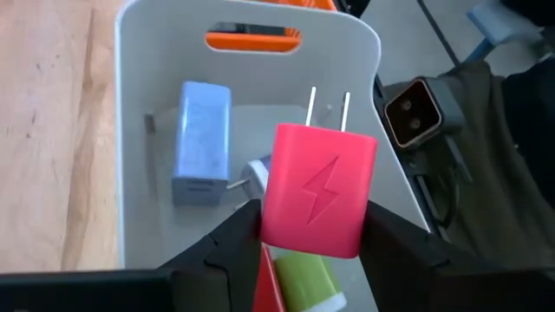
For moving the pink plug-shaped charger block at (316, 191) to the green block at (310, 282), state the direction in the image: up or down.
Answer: down
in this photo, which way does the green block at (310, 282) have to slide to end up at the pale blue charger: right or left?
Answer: left
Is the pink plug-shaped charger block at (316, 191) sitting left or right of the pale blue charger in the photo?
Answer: right
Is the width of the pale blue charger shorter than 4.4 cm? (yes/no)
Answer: yes
